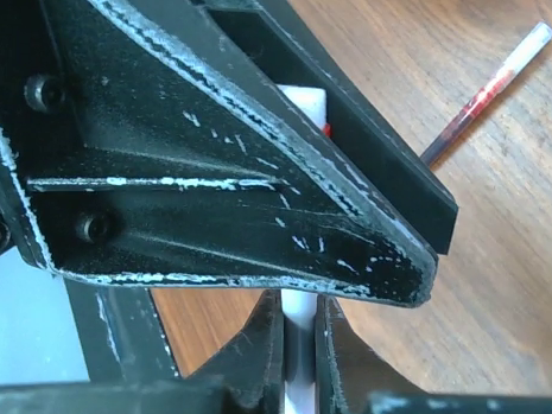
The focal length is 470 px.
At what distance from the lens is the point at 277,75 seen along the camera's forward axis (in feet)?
0.321

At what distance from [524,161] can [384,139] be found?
22.4 cm

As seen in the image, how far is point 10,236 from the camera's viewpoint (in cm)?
10.3

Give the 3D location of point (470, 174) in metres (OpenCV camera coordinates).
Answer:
(0.126, -0.021, 0.296)

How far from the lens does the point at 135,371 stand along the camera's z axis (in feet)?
1.430

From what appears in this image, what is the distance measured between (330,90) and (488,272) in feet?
0.740

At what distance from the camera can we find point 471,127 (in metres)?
0.303

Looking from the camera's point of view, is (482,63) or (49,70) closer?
(49,70)

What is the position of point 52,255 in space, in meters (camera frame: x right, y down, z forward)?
(-0.046, 0.010, 0.099)

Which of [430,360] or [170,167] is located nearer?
[170,167]

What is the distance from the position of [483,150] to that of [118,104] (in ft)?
0.859

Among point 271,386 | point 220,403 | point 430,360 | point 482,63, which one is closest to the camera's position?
point 220,403

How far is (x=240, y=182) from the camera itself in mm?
86

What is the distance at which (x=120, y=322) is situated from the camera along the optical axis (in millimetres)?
464

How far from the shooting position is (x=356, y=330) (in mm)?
319

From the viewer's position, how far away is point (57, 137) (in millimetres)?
94

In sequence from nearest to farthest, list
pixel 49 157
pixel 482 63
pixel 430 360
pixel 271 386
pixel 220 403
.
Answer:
pixel 220 403 < pixel 271 386 < pixel 49 157 < pixel 430 360 < pixel 482 63

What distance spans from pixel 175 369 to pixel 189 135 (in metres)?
0.366

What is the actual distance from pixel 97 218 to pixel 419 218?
7.0 centimetres

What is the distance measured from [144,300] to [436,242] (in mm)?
397

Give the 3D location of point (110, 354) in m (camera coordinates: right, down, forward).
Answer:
(-0.163, 0.146, 0.461)

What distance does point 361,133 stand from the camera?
3.77 inches
